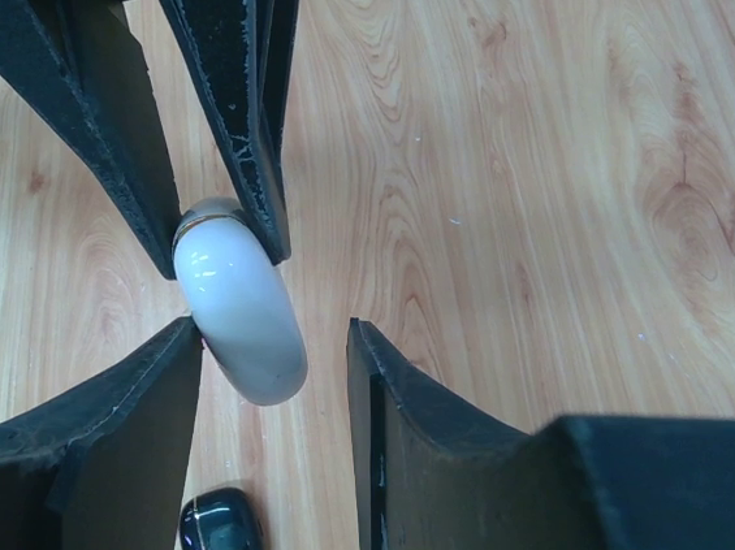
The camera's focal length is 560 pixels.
Quick question, how long is the white earbud?
Options: 18.7 centimetres | 9.9 centimetres | 5.3 centimetres | 2.8 centimetres
5.3 centimetres
What gripper opening do I need for the white earbud?
Options: 4.1 centimetres | 2.2 centimetres | 7.6 centimetres | 1.2 centimetres
2.2 centimetres
Distance of the white earbud from the lens?
Options: 1.6 centimetres | 6.4 centimetres | 3.2 centimetres | 12.6 centimetres
12.6 centimetres
